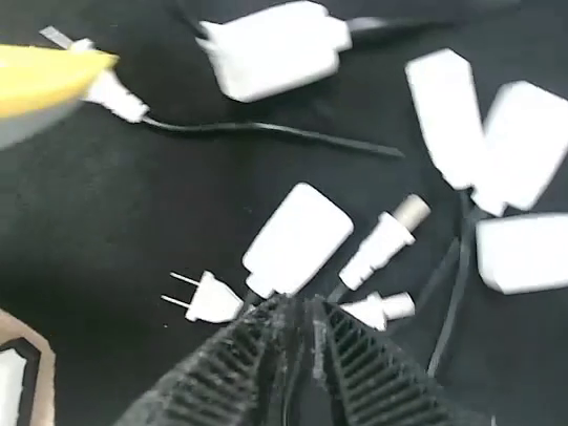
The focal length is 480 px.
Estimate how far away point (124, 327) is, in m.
0.247
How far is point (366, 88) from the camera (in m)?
0.227
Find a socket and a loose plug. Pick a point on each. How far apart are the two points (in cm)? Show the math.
Socket: pixel (299, 241), depth ≈ 22.3 cm
Loose plug: pixel (205, 297), depth ≈ 23.1 cm
Gap in the image plane ≈ 5.3 cm
Depth gap = 23.1 - 22.3 = 0.8 cm
Distance = √(gap in the image plane² + depth gap²) = √(5.3² + 0.8²) = 5.4 cm
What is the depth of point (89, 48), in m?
0.223
